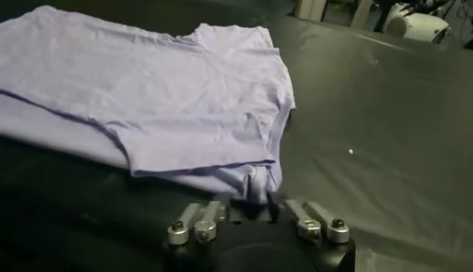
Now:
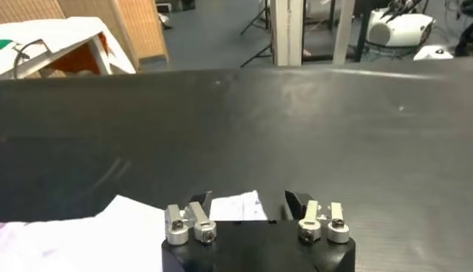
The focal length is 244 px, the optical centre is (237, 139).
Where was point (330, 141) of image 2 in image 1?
[324, 68]
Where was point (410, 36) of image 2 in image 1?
[424, 37]
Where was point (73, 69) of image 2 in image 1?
out of view
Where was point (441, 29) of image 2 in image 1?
[453, 38]
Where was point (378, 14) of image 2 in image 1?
[400, 7]
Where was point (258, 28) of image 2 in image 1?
out of view
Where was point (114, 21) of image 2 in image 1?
out of view
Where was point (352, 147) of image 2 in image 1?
[335, 74]
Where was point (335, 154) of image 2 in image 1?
[324, 75]
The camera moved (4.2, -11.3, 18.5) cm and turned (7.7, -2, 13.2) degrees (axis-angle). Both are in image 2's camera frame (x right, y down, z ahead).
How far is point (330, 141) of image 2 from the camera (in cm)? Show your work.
Same point in image 1: (324, 68)
Lens distortion: small
Without the rotation = (324, 68) rotated by (-7.7, 2, -13.2) degrees = (316, 83)
Shift in y = 83 - 141 = -58 px
Pixels from centre = 83 - 139 = -56 px
Depth = (focal length * move down - pixels from centre * move ahead) / shift = (244 * (-11.3) - (-56) * 18.5) / (-58) = (-2757.2 - (-1036)) / (-58) = -1721.2 / (-58) = 29.7 cm
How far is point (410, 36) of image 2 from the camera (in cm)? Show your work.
Same point in image 1: (424, 37)
Lens distortion: small
Without the rotation = (424, 37) rotated by (-7.7, 2, -13.2) degrees = (403, 33)
Shift in x = 403 - 410 = -7 px, too small to triangulate
Depth ≈ 218.7 cm
